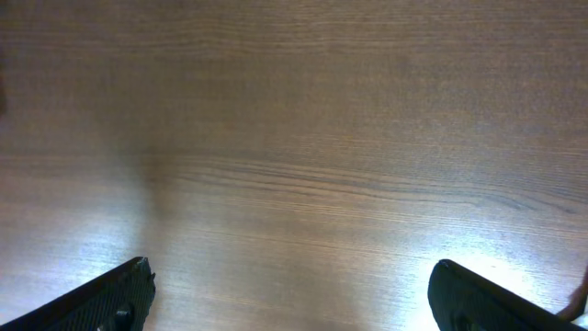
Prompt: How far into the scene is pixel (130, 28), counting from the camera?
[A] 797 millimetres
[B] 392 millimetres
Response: [B]

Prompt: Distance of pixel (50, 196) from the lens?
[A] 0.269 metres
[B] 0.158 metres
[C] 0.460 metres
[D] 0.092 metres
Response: [C]

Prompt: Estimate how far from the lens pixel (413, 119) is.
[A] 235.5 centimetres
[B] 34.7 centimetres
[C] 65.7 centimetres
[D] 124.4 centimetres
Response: [B]

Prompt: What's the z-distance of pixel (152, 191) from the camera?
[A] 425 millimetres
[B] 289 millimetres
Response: [A]

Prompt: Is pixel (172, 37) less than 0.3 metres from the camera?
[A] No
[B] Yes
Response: [A]

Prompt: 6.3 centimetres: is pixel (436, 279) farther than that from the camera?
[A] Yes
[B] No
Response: [A]

